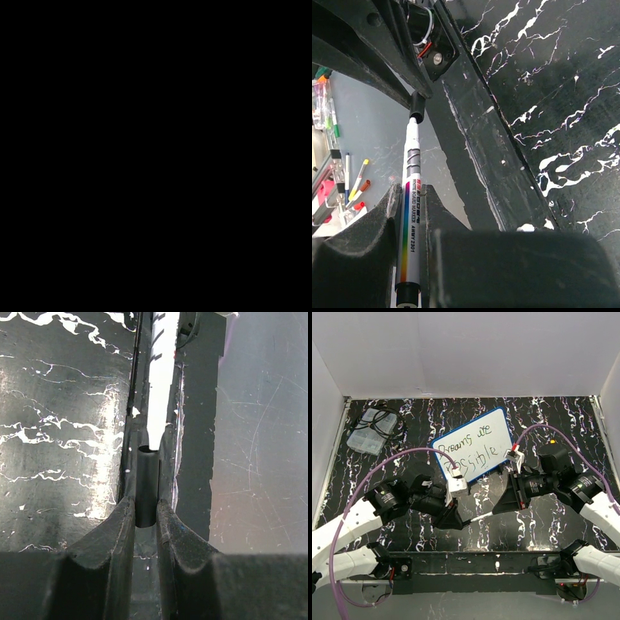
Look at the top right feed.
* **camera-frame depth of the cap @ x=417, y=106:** 213 millimetres
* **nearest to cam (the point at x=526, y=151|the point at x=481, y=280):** the point at x=481, y=280
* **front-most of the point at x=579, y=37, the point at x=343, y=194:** the point at x=579, y=37
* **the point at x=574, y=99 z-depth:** 320 millimetres
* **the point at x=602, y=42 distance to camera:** 303 millimetres
